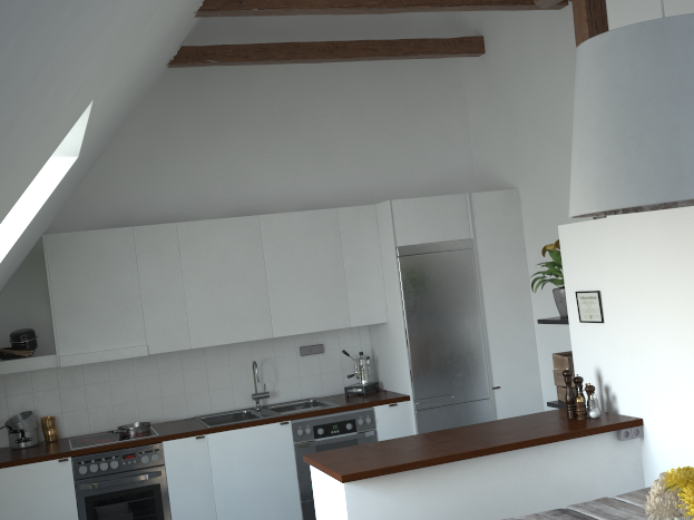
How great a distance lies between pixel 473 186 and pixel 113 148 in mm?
2932

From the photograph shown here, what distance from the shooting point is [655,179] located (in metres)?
2.65

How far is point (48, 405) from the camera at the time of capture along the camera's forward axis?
7220mm

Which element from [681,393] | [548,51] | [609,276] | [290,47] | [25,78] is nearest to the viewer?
[25,78]

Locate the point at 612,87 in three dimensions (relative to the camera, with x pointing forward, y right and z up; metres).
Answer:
(2.76, 0.75, 0.49)

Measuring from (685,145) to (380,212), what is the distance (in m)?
4.86

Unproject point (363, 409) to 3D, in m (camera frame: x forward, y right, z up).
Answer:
(7.13, 0.12, -1.08)

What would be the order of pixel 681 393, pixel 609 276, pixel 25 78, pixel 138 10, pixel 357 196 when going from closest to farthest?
pixel 25 78 → pixel 138 10 → pixel 681 393 → pixel 609 276 → pixel 357 196

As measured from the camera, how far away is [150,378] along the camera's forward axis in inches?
293

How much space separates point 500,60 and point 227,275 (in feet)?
8.80

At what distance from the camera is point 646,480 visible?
5.17m

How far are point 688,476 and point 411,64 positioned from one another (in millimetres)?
5745

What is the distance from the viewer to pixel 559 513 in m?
3.98

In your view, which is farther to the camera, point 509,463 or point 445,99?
point 445,99

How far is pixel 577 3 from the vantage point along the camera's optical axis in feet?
17.7

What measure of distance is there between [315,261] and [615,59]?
476 centimetres

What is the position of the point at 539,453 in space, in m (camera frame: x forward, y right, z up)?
(5.01, 0.99, -1.00)

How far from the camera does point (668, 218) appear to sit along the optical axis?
4.76m

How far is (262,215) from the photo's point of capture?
7.28 m

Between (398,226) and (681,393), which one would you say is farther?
(398,226)

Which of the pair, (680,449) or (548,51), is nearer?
(680,449)

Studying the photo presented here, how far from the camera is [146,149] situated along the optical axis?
7515 mm

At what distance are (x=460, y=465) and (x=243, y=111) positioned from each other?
151 inches
